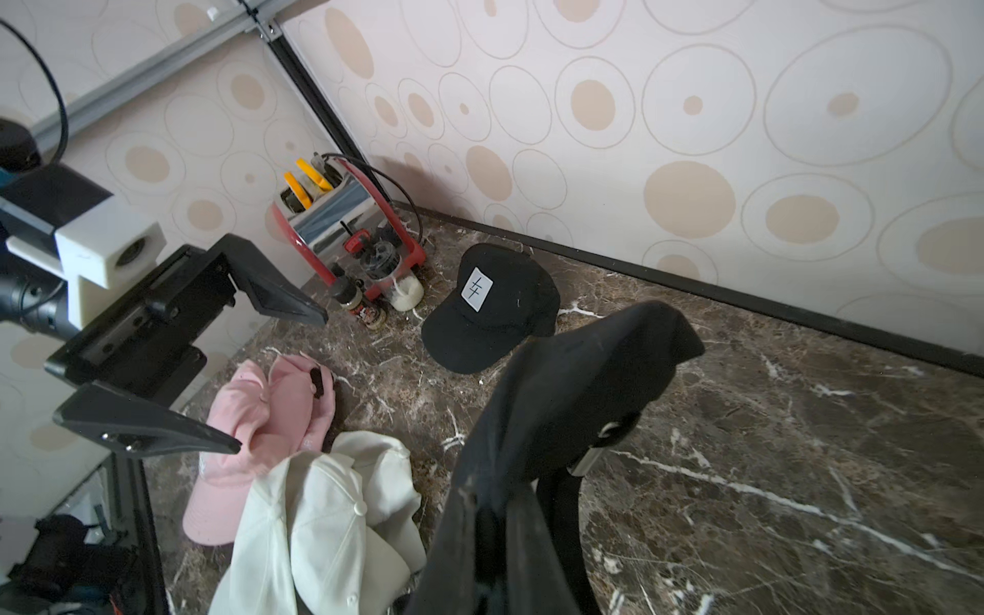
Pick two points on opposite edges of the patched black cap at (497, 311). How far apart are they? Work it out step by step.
Physical size ≈ 18.9 cm
Endpoints: (461, 373), (530, 256)
Size in pixels = √((530 − 461)² + (373 − 256)²) = 136 px
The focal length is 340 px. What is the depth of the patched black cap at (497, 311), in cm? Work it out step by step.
Depth = focal length × physical size ÷ size in pixels = 340 × 18.9 ÷ 136 = 47.2 cm
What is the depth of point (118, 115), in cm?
58.0
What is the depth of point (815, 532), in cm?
28.9
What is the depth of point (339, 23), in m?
0.576
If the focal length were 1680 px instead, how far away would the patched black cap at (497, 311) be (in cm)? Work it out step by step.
Depth = focal length × physical size ÷ size in pixels = 1680 × 18.9 ÷ 136 = 233.5 cm
